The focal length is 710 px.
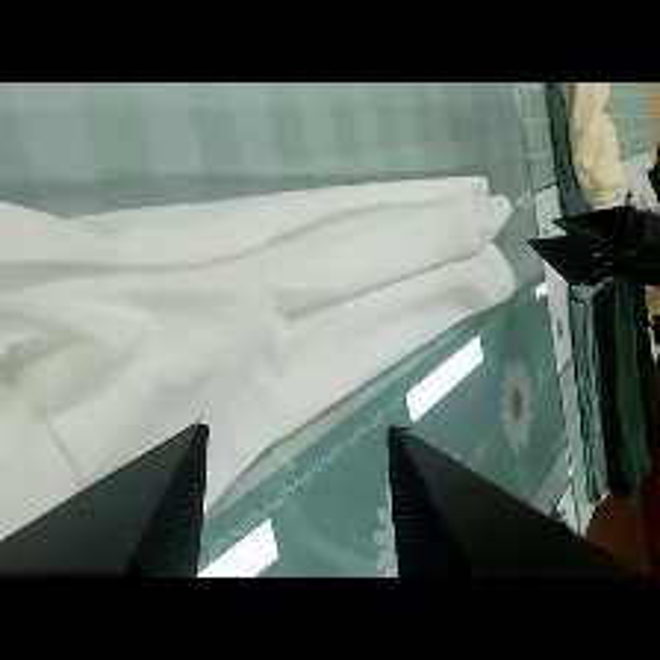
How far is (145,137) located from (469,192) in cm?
43.3

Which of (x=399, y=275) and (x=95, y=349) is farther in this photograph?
(x=399, y=275)

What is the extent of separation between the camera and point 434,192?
0.655 meters

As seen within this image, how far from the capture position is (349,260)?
0.525 m

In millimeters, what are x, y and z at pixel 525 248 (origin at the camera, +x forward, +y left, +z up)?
(888, -274, 116)

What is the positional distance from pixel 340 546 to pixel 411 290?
8.89 inches

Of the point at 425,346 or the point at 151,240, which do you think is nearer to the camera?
the point at 151,240

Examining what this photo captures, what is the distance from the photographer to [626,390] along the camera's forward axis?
117.5 centimetres

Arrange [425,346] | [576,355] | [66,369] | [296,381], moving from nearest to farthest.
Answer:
[66,369] → [296,381] → [425,346] → [576,355]

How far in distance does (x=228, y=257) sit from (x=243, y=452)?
11.4cm

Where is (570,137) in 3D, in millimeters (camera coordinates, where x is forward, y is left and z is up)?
(1087, -403, 315)

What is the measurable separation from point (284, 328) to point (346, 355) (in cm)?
7.6

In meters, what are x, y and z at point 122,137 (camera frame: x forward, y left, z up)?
(0.360, 0.094, 0.104)

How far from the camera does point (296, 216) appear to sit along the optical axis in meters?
0.472

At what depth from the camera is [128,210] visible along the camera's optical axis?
14.06 inches

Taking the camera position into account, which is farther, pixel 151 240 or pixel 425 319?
pixel 425 319

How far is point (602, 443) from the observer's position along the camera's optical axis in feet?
3.787

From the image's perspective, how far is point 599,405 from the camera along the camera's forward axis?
115.0cm

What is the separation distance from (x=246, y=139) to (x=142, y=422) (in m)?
0.193

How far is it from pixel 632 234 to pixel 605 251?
3.0 cm

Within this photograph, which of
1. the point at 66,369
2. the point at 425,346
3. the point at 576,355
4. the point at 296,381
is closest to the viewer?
the point at 66,369

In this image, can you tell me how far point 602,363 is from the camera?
3.785ft

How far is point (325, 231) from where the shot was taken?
501mm
